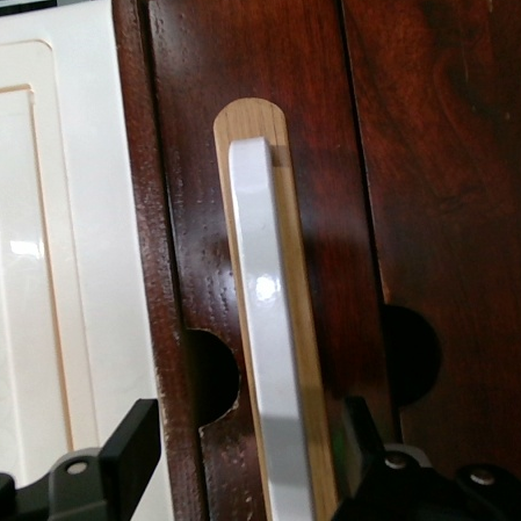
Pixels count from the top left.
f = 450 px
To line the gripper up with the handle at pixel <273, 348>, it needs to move 0.010 m to the right.
